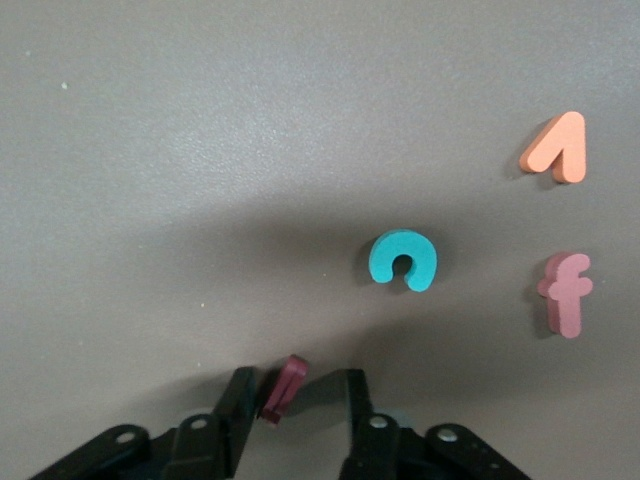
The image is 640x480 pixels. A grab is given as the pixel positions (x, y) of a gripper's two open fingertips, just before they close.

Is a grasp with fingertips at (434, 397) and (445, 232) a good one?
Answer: No

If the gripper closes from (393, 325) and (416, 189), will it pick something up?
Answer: Yes

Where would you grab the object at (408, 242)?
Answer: [[366, 306], [435, 209]]

